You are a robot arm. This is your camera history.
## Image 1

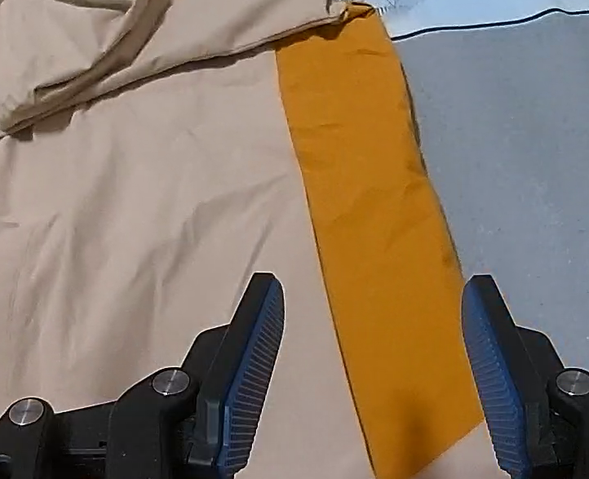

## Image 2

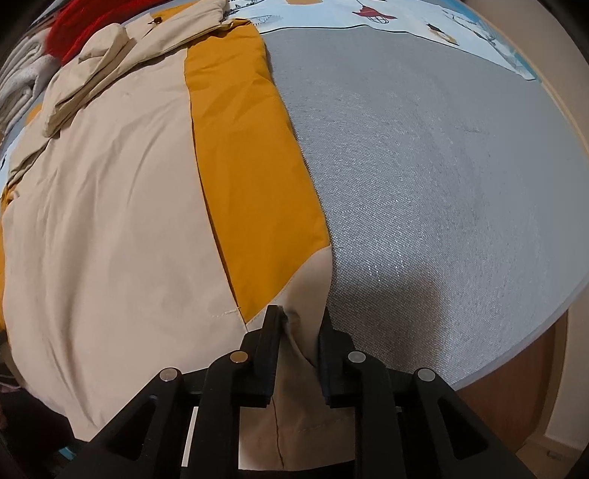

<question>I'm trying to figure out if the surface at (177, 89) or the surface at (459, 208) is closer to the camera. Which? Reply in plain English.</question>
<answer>Should be the surface at (459, 208).</answer>
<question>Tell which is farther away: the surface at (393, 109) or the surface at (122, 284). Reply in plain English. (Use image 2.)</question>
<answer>The surface at (393, 109) is the more distant one.</answer>
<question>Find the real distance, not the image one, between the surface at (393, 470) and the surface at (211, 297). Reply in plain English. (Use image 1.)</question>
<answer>Roughly 13.6 cm.</answer>
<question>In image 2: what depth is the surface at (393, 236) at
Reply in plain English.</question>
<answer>13.6 cm or so.</answer>
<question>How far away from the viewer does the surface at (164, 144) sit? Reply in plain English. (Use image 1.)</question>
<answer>35.2 cm, roughly.</answer>
